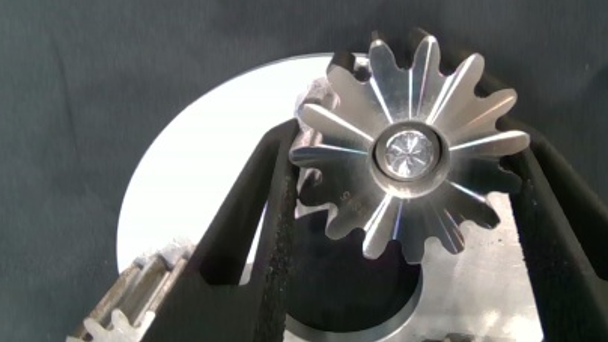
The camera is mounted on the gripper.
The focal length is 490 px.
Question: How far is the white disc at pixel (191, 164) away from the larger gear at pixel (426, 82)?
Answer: about 73 mm

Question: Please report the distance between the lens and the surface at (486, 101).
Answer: about 97 mm

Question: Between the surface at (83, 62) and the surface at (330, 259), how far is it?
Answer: about 91 mm

